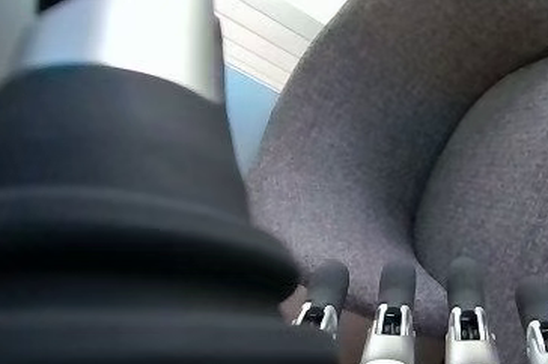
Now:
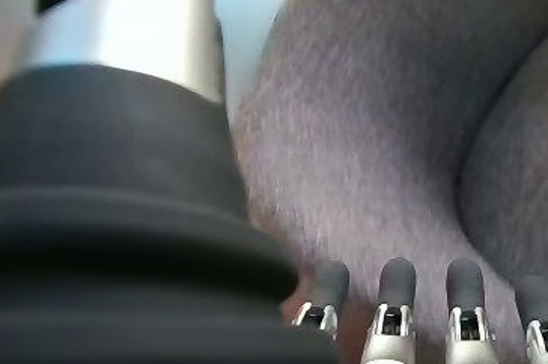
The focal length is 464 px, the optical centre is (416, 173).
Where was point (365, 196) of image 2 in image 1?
[337, 229]
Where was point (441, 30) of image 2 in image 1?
[391, 111]
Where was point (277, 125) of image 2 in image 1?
[274, 187]
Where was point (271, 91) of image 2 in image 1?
[269, 163]
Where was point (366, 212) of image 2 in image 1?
[338, 239]
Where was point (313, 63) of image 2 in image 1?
[299, 141]
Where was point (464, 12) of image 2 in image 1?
[406, 97]
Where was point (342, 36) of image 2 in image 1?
[320, 121]
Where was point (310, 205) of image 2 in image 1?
[298, 236]
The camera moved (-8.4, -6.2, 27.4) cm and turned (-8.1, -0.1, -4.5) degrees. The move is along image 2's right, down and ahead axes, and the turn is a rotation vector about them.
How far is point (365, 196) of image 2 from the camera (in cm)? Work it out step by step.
In image 1: (337, 229)
Lens distortion: small
Without the rotation = (337, 229) rotated by (8.1, 0.1, 4.5) degrees = (337, 157)
Shift in y = 157 - 196 = -39 px
Pixels from centre = 157 - 173 = -16 px
Depth = (focal length * move down - pixels from centre * move ahead) / shift = (464 * (-6.2) - (-16) * 27.4) / (-39) = (-2876.8 - (-438.4)) / (-39) = -2438.4 / (-39) = 62.5 cm
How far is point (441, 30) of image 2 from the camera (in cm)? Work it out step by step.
In image 1: (391, 111)
Lens distortion: small
Without the rotation = (391, 111) rotated by (8.1, 0.1, 4.5) degrees = (399, 41)
Shift in x = 399 - 441 = -42 px
Pixels from centre = 399 - 416 = -17 px
Depth = (focal length * move right - pixels from centre * move ahead) / shift = (464 * (-8.4) - (-17) * 27.4) / (-42) = (-3897.6 - (-465.8)) / (-42) = -3431.8 / (-42) = 81.7 cm
